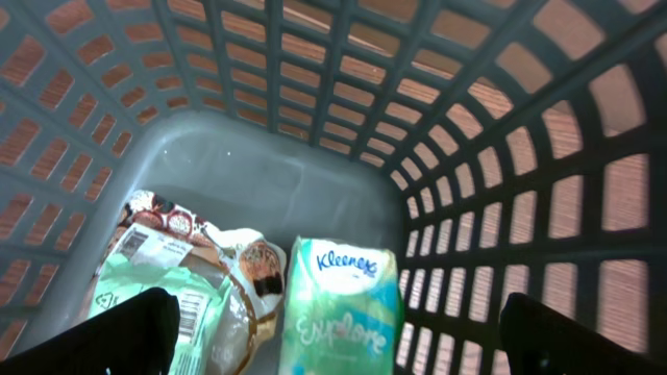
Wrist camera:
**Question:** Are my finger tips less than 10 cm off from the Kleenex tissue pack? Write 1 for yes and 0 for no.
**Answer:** 1

